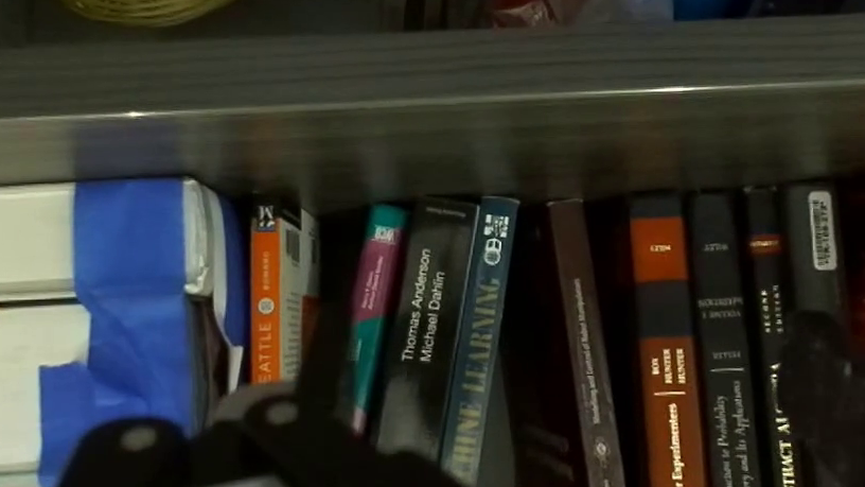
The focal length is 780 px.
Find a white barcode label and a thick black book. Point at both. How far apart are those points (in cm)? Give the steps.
White barcode label: at (819, 198), depth ≈ 44.0 cm
Thick black book: at (423, 333), depth ≈ 41.5 cm
Offset across the image ≈ 23.6 cm
Depth offset = 44.0 - 41.5 = 2.5 cm
Total distance = sqrt(offset across the image^2 + depth offset^2) = sqrt(23.6^2 + 2.5^2) = 23.7 cm
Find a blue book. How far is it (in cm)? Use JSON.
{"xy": [494, 238], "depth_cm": 43.0}
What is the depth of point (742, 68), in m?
0.265
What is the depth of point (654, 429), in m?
0.427
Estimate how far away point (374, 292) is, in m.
0.426
